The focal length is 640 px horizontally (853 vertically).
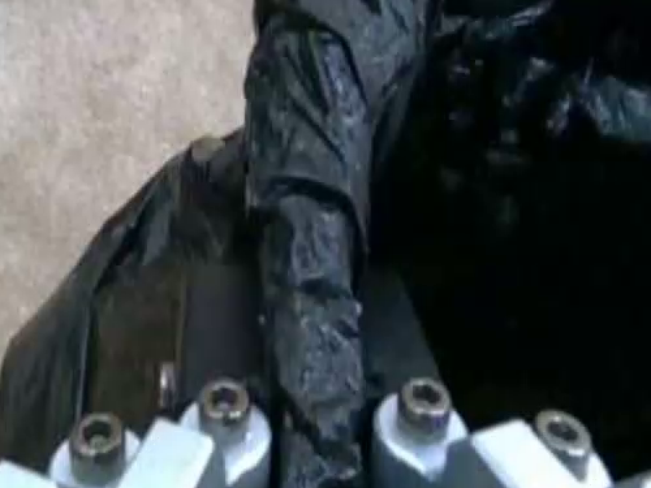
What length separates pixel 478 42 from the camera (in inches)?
7.06

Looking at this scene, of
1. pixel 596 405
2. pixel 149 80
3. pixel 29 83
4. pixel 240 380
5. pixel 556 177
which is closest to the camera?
pixel 240 380

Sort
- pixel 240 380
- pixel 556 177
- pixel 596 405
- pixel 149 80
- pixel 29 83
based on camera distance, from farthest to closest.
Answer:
pixel 149 80 → pixel 29 83 → pixel 596 405 → pixel 556 177 → pixel 240 380

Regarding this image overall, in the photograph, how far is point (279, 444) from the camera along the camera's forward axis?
9.0 cm

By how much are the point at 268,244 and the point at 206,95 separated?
0.635m

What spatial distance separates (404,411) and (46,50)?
0.607 meters

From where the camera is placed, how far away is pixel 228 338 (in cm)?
10.2

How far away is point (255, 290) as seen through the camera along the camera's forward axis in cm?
10.9

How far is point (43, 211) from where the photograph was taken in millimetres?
508

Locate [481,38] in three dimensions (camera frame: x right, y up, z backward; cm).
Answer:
(4.1, 4.1, -17.8)

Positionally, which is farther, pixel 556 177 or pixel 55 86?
pixel 55 86

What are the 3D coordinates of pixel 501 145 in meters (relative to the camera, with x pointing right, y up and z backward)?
(0.051, 0.022, -0.200)

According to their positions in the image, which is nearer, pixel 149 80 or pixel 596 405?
pixel 596 405

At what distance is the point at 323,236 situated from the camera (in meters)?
0.104

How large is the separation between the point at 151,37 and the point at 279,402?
674mm

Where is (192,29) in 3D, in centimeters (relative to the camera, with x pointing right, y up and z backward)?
(-16.2, 19.6, -76.1)

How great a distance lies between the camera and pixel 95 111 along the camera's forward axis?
1.964 ft

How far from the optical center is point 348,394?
9.3 centimetres

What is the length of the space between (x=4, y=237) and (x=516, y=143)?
0.413m

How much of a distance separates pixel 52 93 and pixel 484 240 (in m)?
0.487

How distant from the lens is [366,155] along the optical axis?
0.387 feet

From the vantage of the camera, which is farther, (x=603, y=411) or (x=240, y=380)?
(x=603, y=411)

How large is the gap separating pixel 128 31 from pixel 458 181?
0.574 metres
